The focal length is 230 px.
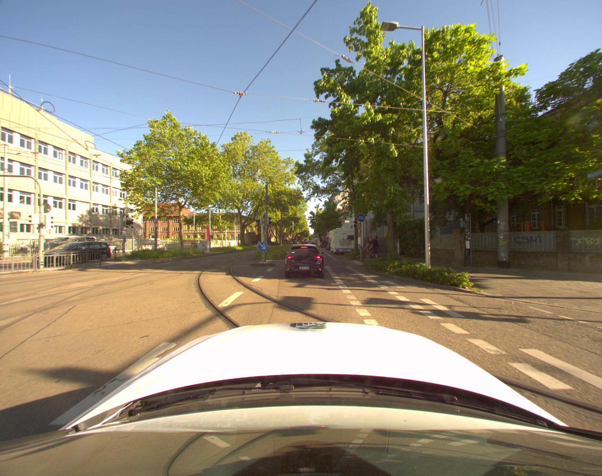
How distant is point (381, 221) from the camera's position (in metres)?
31.8

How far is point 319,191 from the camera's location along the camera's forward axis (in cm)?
2181

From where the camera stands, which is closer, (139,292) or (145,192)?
(139,292)

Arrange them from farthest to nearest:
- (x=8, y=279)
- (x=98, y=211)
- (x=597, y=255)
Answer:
(x=98, y=211), (x=8, y=279), (x=597, y=255)

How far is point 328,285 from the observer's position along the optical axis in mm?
8017

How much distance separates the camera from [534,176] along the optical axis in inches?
382

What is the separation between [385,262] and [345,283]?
3.78 meters

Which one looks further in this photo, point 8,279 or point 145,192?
point 145,192

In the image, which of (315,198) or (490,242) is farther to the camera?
(315,198)

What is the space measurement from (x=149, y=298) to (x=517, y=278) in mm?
12656

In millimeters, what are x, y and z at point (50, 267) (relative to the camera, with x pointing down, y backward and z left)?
(1929, -14229, 16079)

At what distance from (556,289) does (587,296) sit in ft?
2.45

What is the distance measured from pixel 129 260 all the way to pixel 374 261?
19.1 m

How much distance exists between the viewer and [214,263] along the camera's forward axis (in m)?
16.7

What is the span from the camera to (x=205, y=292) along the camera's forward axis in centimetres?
694

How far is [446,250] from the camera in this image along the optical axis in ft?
46.0

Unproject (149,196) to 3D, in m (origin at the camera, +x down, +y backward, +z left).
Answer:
(-4.02, -22.86, 15.75)

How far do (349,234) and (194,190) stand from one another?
19.8 m

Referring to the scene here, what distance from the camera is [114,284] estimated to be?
866cm

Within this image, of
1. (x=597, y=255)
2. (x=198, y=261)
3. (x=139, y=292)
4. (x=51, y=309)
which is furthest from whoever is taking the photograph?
(x=198, y=261)

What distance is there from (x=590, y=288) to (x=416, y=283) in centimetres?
485

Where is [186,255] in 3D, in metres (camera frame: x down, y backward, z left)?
(1.93, -23.61, 12.41)

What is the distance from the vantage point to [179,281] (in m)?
8.89
